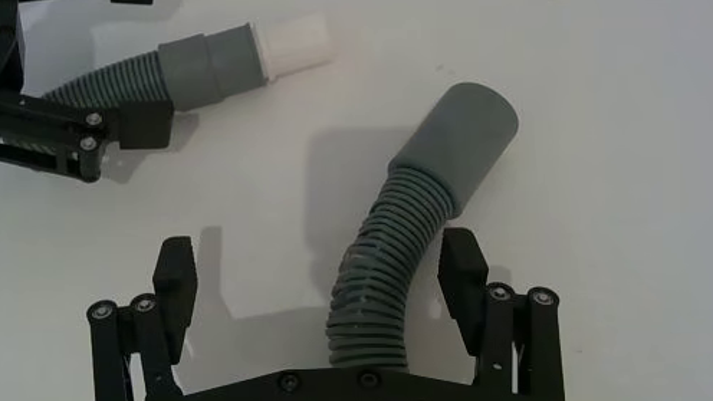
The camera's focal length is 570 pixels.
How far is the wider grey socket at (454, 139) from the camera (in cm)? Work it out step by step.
Real span ≈ 2.5 cm
Endpoints: (426, 118), (491, 167)
Span in the image = √((491 - 426)² + (167 - 118)²) = 81 px
Distance from the camera = focal length · real span / span in the image = 570 · 2.5 / 81 = 17.6 cm
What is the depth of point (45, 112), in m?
0.16
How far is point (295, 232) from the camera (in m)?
0.19
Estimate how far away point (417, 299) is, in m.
0.17
